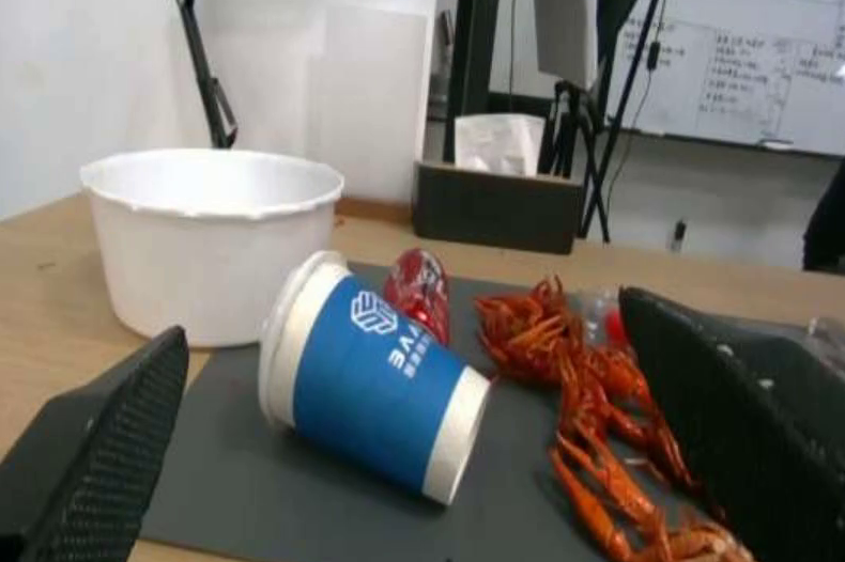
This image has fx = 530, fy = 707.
What's the real length of the blue paper cup, longest dimension? Roughly is fine.
Roughly 120 mm.

From the camera, how far is the red can? Roughly is fine.
Roughly 372 mm.

